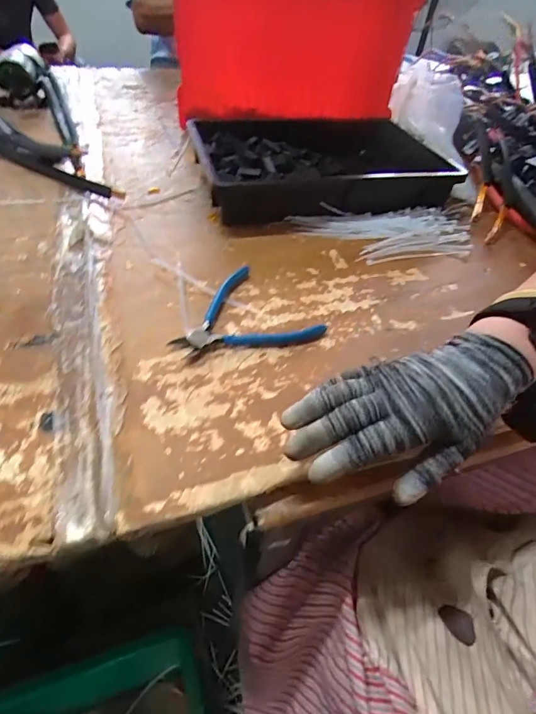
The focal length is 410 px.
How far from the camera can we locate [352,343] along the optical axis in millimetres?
416

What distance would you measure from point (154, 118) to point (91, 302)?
23.33 inches

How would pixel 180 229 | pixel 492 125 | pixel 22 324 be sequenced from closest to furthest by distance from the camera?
pixel 22 324 < pixel 180 229 < pixel 492 125

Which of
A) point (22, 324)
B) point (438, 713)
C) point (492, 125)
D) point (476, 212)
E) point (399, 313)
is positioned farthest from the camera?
point (492, 125)

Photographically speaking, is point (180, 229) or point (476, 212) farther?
point (476, 212)

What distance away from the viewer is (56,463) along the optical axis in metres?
0.290

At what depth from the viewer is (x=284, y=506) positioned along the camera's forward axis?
12.09 inches

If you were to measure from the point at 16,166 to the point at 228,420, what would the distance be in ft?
1.772

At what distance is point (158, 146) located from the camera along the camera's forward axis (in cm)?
72.8

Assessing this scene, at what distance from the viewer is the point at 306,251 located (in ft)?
1.730

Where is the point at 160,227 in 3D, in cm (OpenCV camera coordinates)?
(-14.1, -17.0, 53.7)

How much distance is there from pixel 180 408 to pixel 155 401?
23mm

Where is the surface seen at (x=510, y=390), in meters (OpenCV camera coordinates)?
(0.169, 0.023, 0.287)

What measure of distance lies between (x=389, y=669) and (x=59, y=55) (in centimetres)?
214.5

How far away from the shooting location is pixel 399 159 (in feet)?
2.328

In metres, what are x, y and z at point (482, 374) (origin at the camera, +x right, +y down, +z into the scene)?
(0.148, 0.012, 0.284)

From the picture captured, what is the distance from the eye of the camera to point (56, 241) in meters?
0.488

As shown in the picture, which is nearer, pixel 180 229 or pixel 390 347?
pixel 390 347

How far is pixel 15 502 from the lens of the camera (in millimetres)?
271

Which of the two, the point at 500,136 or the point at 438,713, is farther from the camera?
the point at 500,136

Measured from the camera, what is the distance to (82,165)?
625mm

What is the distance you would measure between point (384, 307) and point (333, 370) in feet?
0.392

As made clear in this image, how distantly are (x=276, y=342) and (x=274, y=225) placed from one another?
228mm
